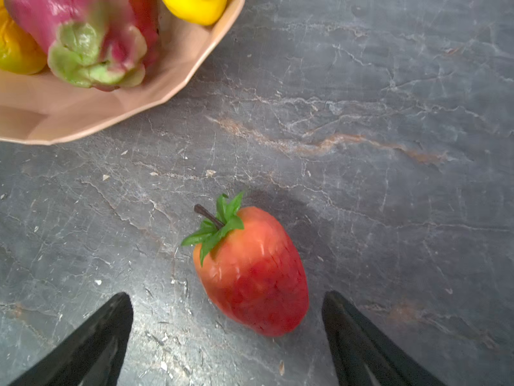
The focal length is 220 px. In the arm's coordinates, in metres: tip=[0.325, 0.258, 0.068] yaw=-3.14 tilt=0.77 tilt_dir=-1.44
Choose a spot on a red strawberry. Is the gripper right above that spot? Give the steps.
Red strawberry: at (252, 271)
Spot straight below the gripper: (227, 302)
Gap right in the image ≈ 0.013 m
Gap up in the image ≈ 0.014 m
Image right, in the arm's axes = (cos(yaw), sin(yaw)) = (cos(-3.14), sin(-3.14)) = (-1.000, -0.002)
Image up, in the arm's axes = (-sin(yaw), cos(yaw)) = (0.002, -1.000)
Move = gap right × image right + gap up × image up = 0.013 × (-1.000, -0.002) + 0.014 × (0.002, -1.000) = (-0.013, -0.014) m
New position = tip + move = (0.325, 0.258) + (-0.013, -0.014) = (0.312, 0.244) m
Distance to move = √((-0.013)² + (-0.014)²) = 0.019 m
Lined up (within 0.02 m)? 0.019 < 0.02, so yes
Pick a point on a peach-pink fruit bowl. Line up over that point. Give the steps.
Peach-pink fruit bowl: at (7, 110)
Spot straight below the gripper: (227, 302)
Gap right in the image ≈ -0.158 m
Gap up in the image ≈ 0.114 m
Image right, in the arm's axes = (cos(yaw), sin(yaw)) = (cos(-3.14), sin(-3.14)) = (-1.000, -0.002)
Image up, in the arm's axes = (-sin(yaw), cos(yaw)) = (0.002, -1.000)
Move = gap right × image right + gap up × image up = -0.158 × (-1.000, -0.002) + 0.114 × (0.002, -1.000) = (0.158, -0.114) m
New position = tip + move = (0.325, 0.258) + (0.158, -0.114) = (0.483, 0.144) m
Distance to move = √(0.158² + (-0.114)²) = 0.195 m
Lined up before the move (within 0.02 m)? 0.195 ≥ 0.02, so no
